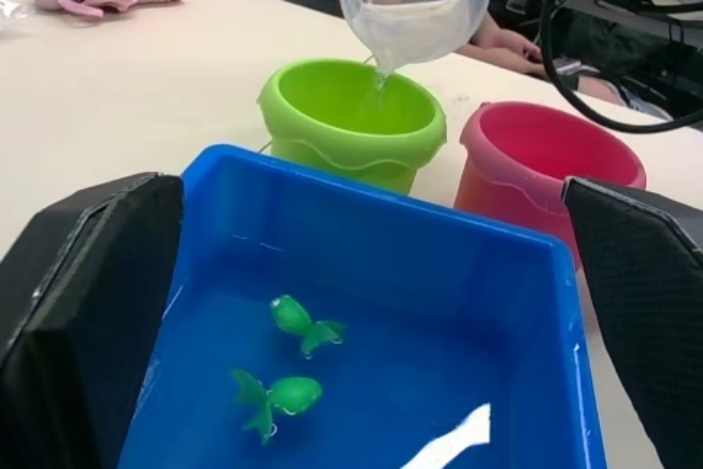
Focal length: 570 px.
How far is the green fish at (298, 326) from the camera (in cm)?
27.6
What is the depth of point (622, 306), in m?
0.080
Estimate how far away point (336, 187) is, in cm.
28.6
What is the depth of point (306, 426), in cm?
23.9
